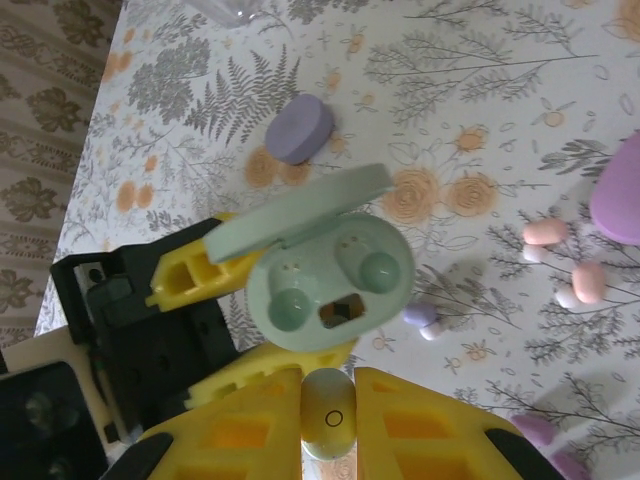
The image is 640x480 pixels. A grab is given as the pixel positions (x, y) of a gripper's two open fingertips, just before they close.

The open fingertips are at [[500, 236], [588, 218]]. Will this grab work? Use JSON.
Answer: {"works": true}

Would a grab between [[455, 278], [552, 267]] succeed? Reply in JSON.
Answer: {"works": false, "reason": "slips"}

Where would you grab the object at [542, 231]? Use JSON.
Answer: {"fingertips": [[503, 253], [591, 228]]}

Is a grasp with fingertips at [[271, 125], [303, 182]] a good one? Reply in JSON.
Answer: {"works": true}

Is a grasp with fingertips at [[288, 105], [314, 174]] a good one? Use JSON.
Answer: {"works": true}

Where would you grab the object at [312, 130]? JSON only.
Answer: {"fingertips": [[270, 163], [344, 105]]}

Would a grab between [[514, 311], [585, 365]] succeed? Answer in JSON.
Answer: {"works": false, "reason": "misses"}

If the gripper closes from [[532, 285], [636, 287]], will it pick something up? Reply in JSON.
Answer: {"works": true}

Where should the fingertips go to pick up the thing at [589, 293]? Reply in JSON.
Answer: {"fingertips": [[548, 267], [623, 310]]}

